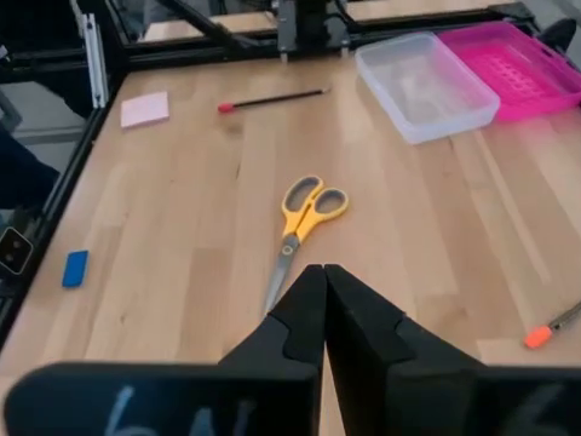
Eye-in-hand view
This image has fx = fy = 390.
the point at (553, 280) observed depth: 38.8 cm
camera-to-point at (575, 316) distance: 36.3 cm
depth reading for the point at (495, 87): 59.0 cm
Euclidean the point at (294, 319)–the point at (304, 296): 1.1 cm
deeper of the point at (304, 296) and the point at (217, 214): the point at (217, 214)
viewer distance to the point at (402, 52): 64.3 cm
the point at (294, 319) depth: 7.3 cm
